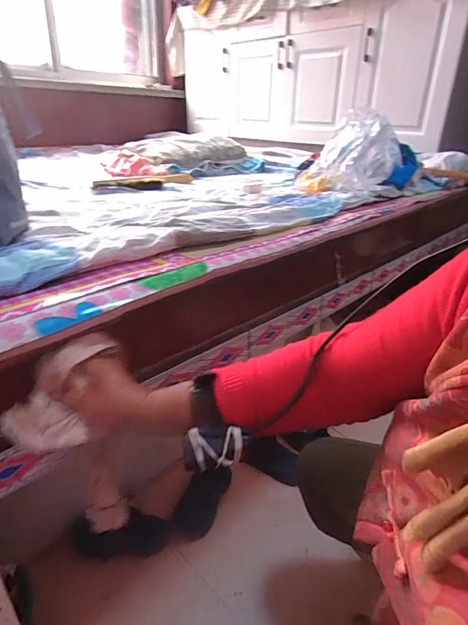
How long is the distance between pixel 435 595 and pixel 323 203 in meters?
0.773

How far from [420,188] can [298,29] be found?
112.3cm

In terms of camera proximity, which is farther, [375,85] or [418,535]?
[375,85]

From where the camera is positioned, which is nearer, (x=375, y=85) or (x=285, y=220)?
(x=285, y=220)

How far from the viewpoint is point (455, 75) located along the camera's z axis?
1533 millimetres

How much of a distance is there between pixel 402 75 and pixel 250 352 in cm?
137.8

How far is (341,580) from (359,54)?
6.119ft

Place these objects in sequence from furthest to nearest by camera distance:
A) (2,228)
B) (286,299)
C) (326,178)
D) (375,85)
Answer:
1. (375,85)
2. (326,178)
3. (286,299)
4. (2,228)

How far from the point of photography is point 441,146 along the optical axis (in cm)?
174.5

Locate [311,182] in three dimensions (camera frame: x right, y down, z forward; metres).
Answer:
(0.207, -0.345, 1.035)

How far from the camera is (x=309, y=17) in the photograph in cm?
174.0

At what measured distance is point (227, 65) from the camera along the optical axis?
2218 millimetres

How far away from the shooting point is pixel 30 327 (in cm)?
42.0

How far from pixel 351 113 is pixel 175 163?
2.035 feet

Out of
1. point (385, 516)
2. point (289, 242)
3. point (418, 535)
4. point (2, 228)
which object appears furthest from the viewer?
point (289, 242)

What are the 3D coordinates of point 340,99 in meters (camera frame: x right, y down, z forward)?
(0.482, -0.959, 1.760)

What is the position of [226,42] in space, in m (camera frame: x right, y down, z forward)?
(-0.043, -1.481, 2.141)

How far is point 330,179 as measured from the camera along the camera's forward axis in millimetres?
1022

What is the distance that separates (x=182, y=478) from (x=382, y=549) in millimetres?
819

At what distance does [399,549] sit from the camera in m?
0.299

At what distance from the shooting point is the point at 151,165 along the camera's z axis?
1375mm

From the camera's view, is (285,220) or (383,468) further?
(285,220)

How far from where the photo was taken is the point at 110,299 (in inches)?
19.07
